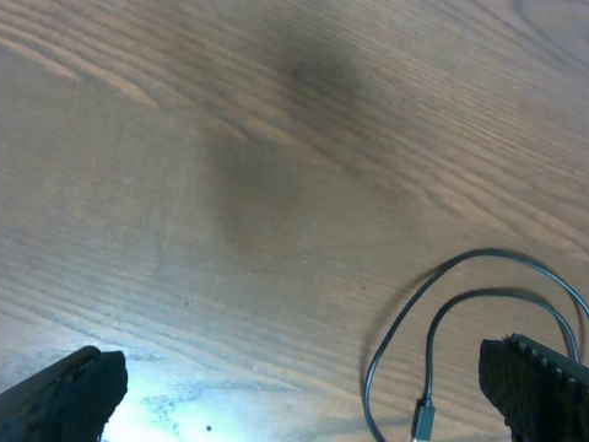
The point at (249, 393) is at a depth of 0.30 m.
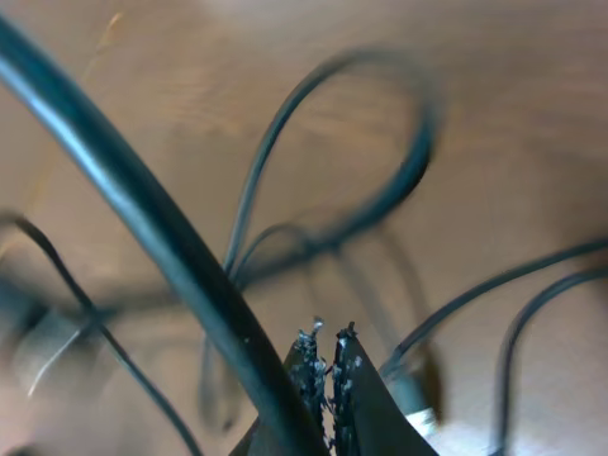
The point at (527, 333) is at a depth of 0.19 m.
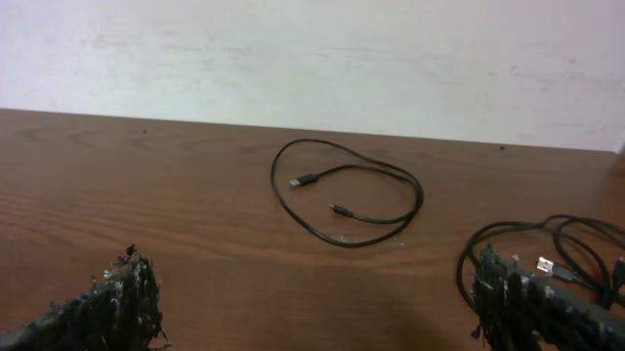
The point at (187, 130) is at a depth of 0.59 m.
